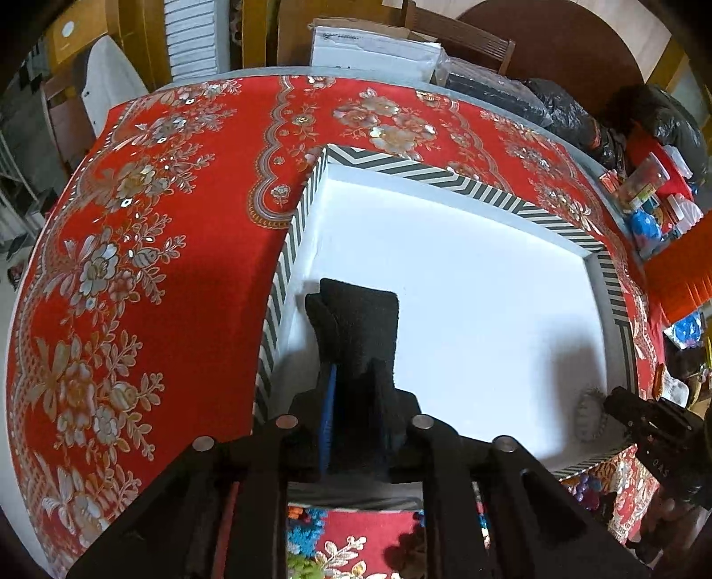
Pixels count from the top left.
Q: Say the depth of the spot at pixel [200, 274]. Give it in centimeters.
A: 16.7
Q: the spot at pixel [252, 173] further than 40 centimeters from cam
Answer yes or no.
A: No
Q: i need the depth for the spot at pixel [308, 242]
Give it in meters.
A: 0.177
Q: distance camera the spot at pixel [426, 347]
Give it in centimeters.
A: 17.0
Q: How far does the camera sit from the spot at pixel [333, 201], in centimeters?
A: 20.5
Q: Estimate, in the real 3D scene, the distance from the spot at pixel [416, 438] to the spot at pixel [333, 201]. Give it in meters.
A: 0.182
